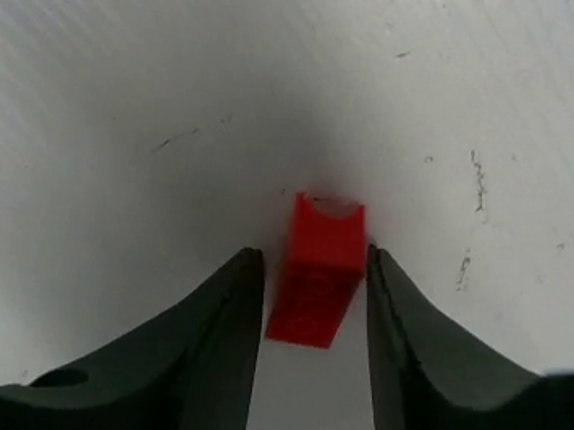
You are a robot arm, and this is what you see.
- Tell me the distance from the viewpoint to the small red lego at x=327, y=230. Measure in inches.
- Looks like 5.5 in.
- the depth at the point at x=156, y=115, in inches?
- Approximately 5.4 in.
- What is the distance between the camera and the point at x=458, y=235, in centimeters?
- Close to 14.8 cm.
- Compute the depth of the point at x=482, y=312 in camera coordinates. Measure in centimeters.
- Close to 15.7 cm.
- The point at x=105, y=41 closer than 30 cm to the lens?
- yes
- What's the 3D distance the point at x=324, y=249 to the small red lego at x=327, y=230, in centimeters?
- That's roughly 0.5 cm.
